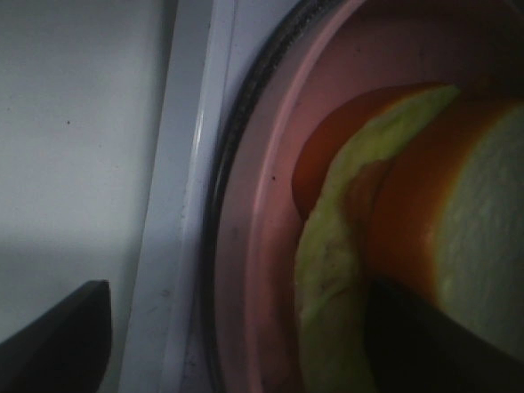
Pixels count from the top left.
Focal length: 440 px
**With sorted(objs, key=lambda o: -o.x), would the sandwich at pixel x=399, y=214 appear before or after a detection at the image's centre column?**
before

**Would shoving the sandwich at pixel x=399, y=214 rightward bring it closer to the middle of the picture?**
no

